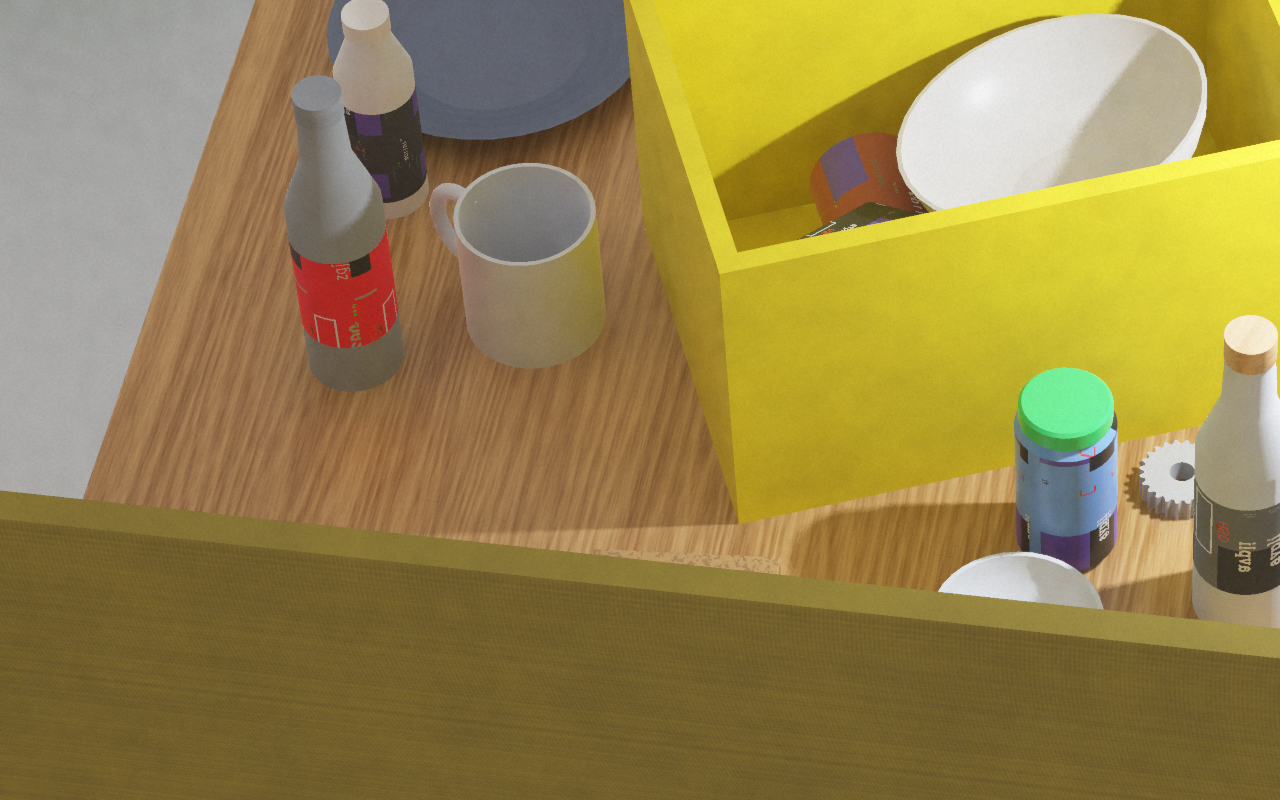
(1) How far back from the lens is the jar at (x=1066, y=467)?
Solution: Estimated at 3.13 m.
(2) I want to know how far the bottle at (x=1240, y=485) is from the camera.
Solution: Around 3.07 m.
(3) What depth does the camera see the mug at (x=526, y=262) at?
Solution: It's 3.28 m away.
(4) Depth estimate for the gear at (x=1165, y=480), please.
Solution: It's 3.23 m away.
